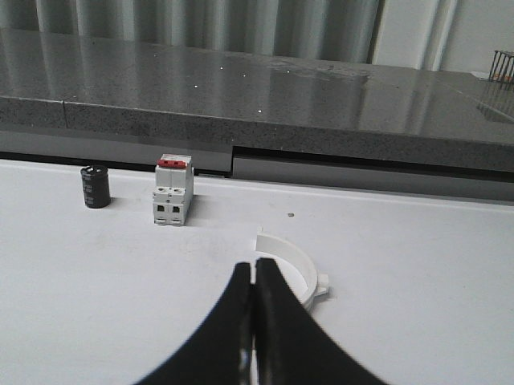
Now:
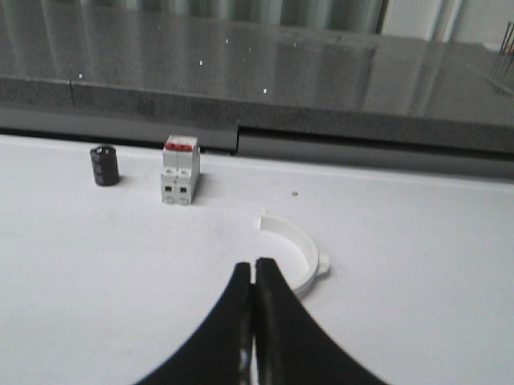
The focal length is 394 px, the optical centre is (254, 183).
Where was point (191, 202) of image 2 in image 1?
[184, 223]
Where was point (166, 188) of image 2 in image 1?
[158, 208]
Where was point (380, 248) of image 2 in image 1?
[380, 267]
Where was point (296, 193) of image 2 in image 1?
[293, 214]
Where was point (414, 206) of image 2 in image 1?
[413, 226]
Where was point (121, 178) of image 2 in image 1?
[112, 200]
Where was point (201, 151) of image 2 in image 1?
[195, 173]
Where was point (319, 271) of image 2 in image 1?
[318, 291]
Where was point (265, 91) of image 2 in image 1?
[260, 111]
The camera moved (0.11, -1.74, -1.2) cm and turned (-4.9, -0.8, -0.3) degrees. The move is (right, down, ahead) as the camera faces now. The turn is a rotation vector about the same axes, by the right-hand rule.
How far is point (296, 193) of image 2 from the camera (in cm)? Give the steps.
Same point in image 1: (293, 214)
Lens distortion: small
Corrected for the turn = (293, 214) rotated by (4.9, 0.8, 0.3) degrees = (298, 180)
Disparity in y = 180 − 193 = -13 px
Pixels from centre = 180 − 183 = -3 px
Depth = (focal length × move down − pixels from centre × move ahead) ÷ disparity = (394 × (-1.74) − (-3) × (-1.2)) ÷ (-13) = (-685.56 − 3.6) ÷ (-13) = -689.16 ÷ (-13) = 53.0 cm
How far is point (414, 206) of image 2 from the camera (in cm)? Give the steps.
Same point in image 1: (413, 226)
Lens distortion: small
Corrected for the turn = (413, 226) rotated by (4.9, 0.8, 0.3) degrees = (418, 193)
Disparity in y = 193 − 206 = -13 px
Pixels from centre = 193 − 183 = 10 px
Depth = (focal length × move down − pixels from centre × move ahead) ÷ disparity = (394 × (-1.74) − 10 × (-1.2)) ÷ (-13) = (-685.56 − (-12)) ÷ (-13) = -673.56 ÷ (-13) = 51.8 cm
